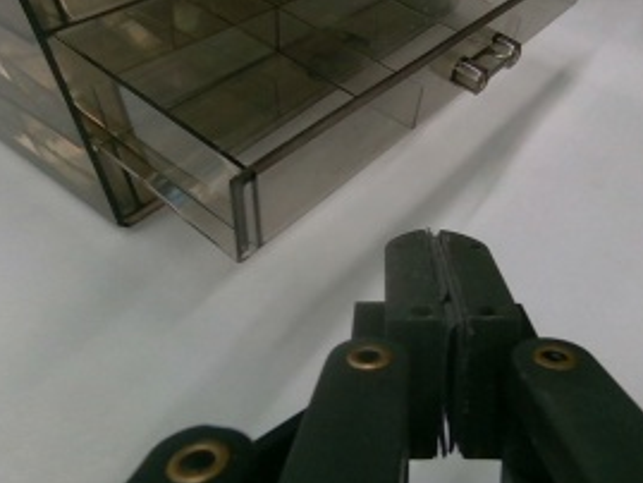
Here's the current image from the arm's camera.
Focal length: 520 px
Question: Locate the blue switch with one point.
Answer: no blue switch in view

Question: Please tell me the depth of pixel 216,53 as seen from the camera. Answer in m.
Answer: ~0.187 m

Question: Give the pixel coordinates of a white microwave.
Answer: white microwave not visible

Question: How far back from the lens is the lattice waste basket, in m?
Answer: not visible

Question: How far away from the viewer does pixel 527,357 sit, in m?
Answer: ~0.068 m

